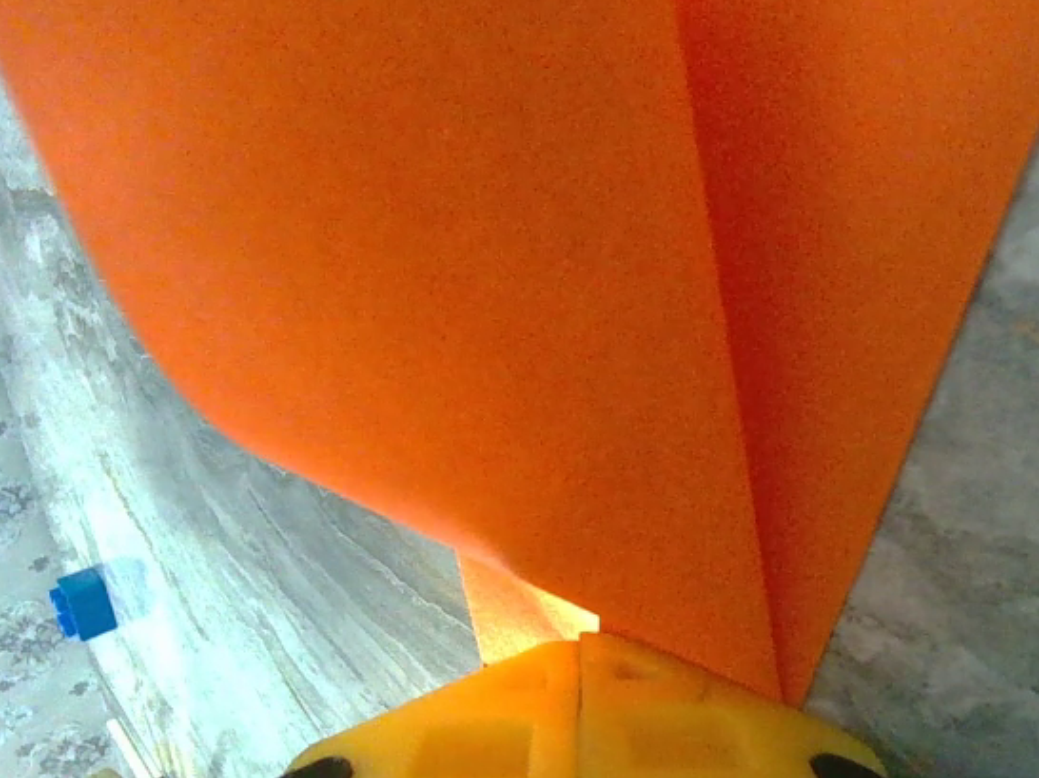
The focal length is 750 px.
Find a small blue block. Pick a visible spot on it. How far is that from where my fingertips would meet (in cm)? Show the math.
Where the fingertips would meet: pixel (581, 675), depth ~ 9.3 cm
Small blue block: pixel (82, 598), depth ~ 42.3 cm
Ahead = object depth - fingertip depth = 42.3 - 9.3 = 33.0 cm
Right of the fingertips ~ -28.3 cm
Down from the fingertips ~ 8.2 cm
Distance = sqrt(ahead**2 + right**2 + down**2) = sqrt(33.0**2 + (-28.3)**2 + 8.2**2) = 44.2 cm
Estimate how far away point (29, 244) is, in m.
0.323
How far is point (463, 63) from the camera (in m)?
0.077
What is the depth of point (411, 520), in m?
0.115
